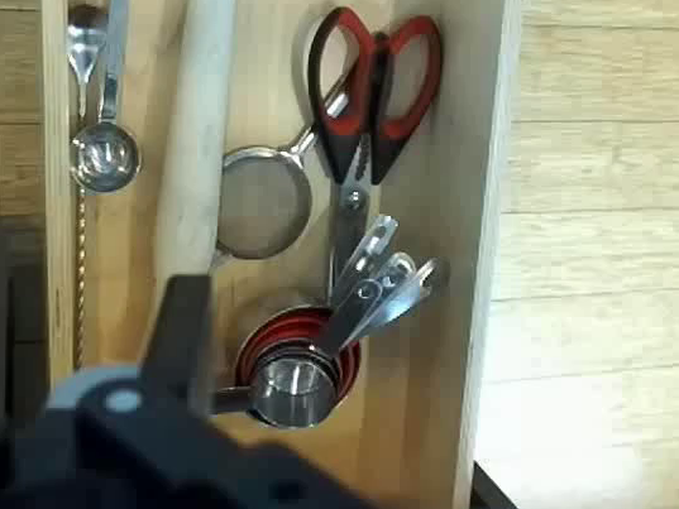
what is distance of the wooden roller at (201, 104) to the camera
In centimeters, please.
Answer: 60.4 cm.
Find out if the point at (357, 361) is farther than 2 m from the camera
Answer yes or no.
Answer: No.
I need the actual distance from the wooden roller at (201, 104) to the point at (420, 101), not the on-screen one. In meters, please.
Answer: 0.154 m.
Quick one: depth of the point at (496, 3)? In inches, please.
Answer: 23.5 in.
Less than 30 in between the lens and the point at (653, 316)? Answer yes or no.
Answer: No.
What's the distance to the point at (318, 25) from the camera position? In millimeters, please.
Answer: 644 mm.
